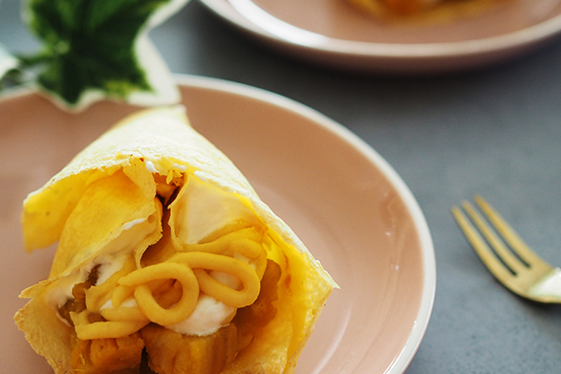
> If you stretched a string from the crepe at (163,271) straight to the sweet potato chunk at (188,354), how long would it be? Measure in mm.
That's roughly 28 mm.
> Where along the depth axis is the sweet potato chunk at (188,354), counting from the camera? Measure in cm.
About 30.9 cm from the camera.
